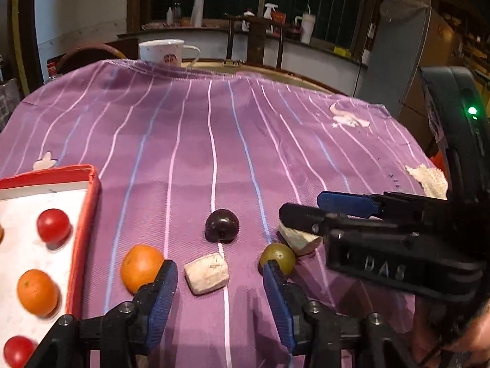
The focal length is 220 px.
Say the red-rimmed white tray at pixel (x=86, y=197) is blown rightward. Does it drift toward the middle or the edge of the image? The middle.
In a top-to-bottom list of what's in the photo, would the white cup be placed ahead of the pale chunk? Yes.
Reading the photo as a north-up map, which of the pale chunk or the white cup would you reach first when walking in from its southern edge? The pale chunk.
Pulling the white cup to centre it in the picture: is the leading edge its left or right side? Right.
